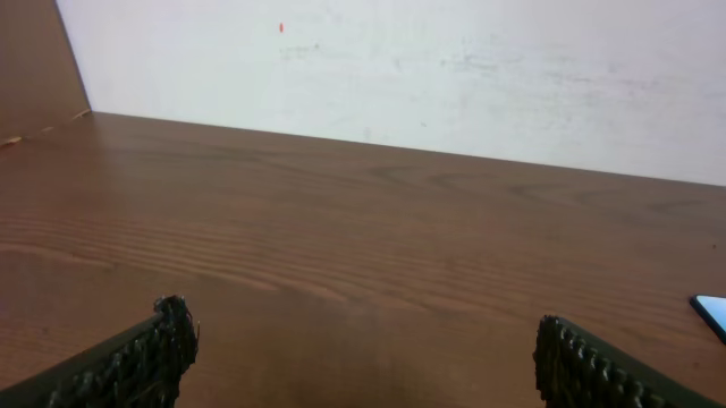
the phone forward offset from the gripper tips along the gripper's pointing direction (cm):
19.6
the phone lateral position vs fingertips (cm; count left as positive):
-32.3
